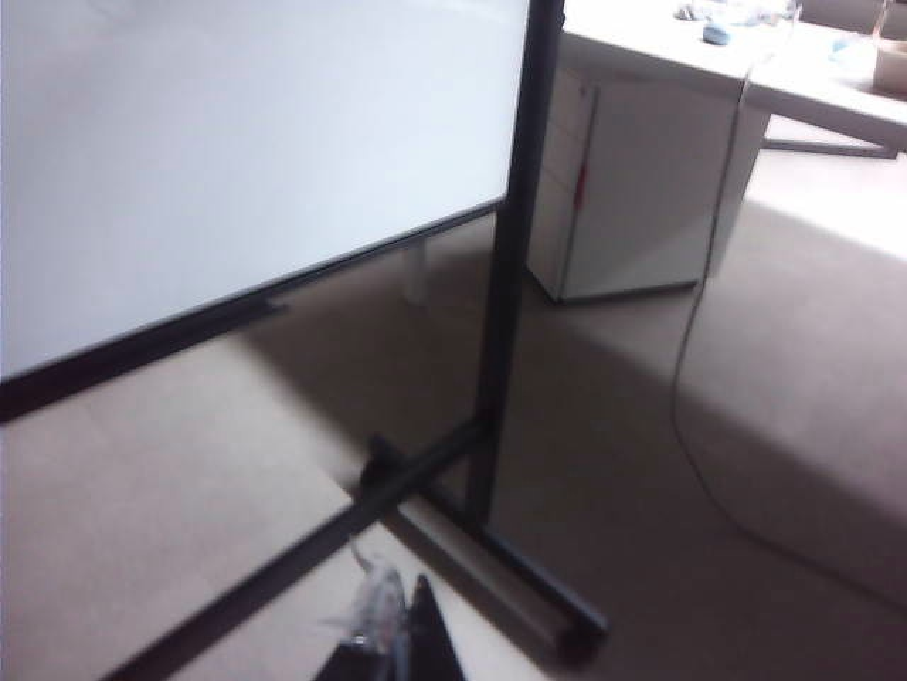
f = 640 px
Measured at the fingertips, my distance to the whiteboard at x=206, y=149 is 16.2 inches.
